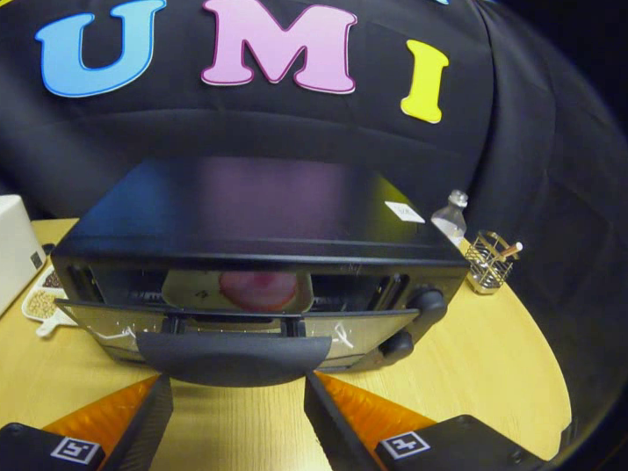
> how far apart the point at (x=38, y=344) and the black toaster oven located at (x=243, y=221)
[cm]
Around 32.9 cm.
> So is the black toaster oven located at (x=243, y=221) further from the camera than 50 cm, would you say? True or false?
False.
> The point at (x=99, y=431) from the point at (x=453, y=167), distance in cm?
Around 109.2 cm.
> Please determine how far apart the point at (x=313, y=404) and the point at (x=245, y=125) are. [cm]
Around 70.0 cm.
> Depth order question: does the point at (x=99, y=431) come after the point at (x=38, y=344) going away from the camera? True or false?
False.
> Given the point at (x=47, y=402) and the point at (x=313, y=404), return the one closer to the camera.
The point at (x=313, y=404).
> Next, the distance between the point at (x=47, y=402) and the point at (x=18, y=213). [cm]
Around 33.0 cm.
